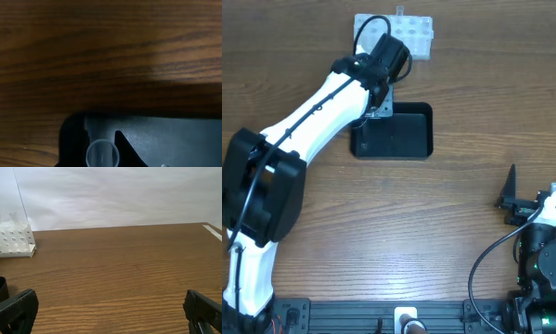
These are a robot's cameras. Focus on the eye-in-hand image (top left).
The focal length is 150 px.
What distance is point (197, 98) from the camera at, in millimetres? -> 146 mm
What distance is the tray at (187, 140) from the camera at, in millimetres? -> 146 mm
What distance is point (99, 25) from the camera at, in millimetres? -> 144 mm
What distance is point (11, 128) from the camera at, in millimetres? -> 154 mm
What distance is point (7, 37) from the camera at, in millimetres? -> 148 mm
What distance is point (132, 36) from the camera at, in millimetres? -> 143 mm
